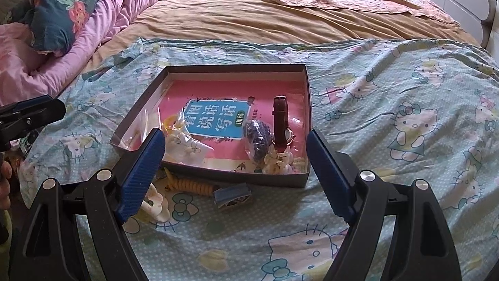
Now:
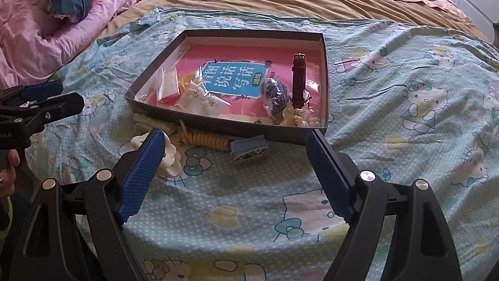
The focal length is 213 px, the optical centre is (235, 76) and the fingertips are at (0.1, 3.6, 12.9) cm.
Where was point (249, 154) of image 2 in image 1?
[233, 201]
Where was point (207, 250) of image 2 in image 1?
out of view
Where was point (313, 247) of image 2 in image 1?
out of view
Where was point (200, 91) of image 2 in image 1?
[182, 137]
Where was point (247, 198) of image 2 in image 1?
[234, 242]
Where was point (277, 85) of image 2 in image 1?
[259, 128]
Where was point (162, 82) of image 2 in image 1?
[146, 126]
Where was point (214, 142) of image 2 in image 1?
[199, 188]
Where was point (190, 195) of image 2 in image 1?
[180, 241]
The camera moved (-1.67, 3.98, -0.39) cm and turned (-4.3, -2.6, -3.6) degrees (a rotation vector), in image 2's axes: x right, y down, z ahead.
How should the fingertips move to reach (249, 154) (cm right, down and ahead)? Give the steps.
Same point in image 1: (233, 201)
Lens distortion: too large to triangulate
Depth by eye ≈ 23.0 cm
Right of the camera ≈ 1.6 cm
Down from the camera ≈ 8.8 cm
From the fingertips = (right, down, depth) − fingertips = (1.6, 8.8, 23.0) − (0.1, 3.6, 12.9) = (1.5, 5.2, 10.1) cm
Between the fingers? no
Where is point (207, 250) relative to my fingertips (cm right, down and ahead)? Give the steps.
Same point in image 1: out of view, so can't triangulate
Depth by eye ≈ 14.9 cm
Right of the camera ≈ -2.7 cm
Down from the camera ≈ 16.3 cm
From the fingertips = (right, down, depth) − fingertips = (-2.7, 16.3, 14.9) − (0.1, 3.6, 12.9) = (-2.8, 12.7, 2.0) cm
Between the fingers? no
